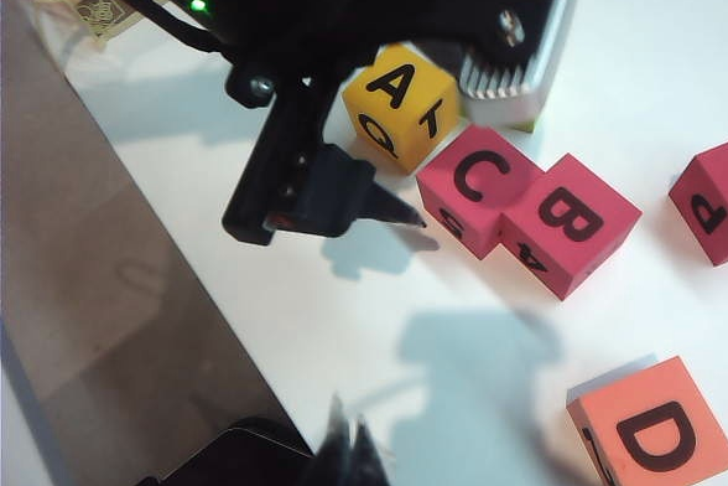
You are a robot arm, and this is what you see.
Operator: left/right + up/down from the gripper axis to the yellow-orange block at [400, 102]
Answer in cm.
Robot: Right by 0.2 centimeters, down by 3.5 centimeters
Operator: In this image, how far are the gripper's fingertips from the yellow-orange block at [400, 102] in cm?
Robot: 26.4 centimeters
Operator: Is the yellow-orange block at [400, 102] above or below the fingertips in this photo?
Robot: Above
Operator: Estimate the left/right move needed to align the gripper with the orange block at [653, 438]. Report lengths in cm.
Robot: Right by 11.8 centimeters
